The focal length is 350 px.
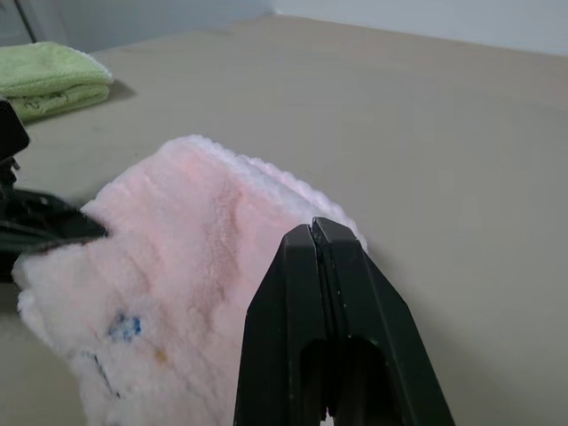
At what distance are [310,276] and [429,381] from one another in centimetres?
2.6

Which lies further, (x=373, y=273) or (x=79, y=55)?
(x=79, y=55)

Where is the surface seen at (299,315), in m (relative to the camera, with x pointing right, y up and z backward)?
(0.004, -0.018, -0.061)

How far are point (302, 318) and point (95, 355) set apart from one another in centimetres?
11.1

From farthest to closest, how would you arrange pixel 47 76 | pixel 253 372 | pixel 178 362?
pixel 47 76
pixel 178 362
pixel 253 372

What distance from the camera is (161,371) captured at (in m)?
0.123

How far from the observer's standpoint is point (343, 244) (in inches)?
2.92

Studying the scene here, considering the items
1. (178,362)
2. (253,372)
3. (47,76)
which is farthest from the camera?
(47,76)

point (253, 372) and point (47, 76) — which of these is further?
point (47, 76)

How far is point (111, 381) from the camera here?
12.5 cm

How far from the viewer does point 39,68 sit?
404mm

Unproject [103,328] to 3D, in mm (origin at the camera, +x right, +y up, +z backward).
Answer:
(-71, -47, -140)

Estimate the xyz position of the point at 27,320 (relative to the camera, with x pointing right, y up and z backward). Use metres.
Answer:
(-0.112, -0.048, -0.155)

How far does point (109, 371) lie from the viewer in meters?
0.127

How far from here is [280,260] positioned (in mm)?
76

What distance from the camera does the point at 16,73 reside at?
39.1 centimetres

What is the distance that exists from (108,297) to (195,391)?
6.0 cm

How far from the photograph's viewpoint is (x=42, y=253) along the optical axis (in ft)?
0.588

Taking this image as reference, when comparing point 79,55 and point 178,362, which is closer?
point 178,362

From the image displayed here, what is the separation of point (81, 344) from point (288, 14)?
0.877 m

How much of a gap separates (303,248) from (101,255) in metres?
0.133

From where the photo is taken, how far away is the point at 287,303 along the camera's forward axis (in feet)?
0.207
